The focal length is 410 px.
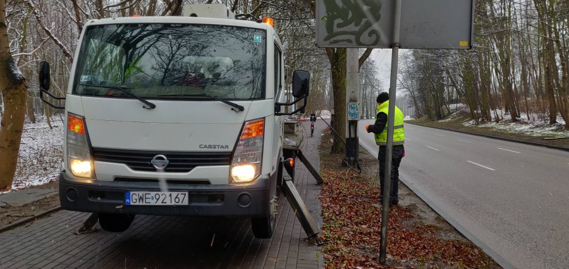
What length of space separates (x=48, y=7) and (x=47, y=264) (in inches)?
679

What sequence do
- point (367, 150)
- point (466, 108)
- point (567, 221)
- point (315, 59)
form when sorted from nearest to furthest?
point (567, 221) → point (367, 150) → point (315, 59) → point (466, 108)

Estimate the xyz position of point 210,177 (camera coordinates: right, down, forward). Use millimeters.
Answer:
(-692, 400, 3797)

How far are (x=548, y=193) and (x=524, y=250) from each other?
3.86 m

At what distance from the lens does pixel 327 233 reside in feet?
17.3

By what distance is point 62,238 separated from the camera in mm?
4875

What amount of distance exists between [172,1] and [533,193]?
1113 centimetres

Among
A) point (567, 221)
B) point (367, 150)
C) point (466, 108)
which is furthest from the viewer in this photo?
point (466, 108)

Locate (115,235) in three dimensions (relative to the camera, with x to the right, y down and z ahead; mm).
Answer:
(-2092, 1243, 5043)

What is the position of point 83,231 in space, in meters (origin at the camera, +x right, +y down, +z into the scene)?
(-2.52, 1.21, 5.11)

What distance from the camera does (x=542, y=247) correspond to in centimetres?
516

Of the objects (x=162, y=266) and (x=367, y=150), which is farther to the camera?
(x=367, y=150)

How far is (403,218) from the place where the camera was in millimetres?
6316

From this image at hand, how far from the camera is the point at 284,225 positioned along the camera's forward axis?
574 centimetres

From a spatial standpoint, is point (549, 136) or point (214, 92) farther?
point (549, 136)

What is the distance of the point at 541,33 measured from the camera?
78.4ft

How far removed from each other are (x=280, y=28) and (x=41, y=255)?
1779 cm

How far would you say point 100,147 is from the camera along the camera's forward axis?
151 inches

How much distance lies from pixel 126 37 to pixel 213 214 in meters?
2.04

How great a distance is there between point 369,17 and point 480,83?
36.5 m

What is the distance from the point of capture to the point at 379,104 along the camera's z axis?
726cm

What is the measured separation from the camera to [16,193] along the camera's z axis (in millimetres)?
7160

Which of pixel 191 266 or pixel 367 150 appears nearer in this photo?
pixel 191 266
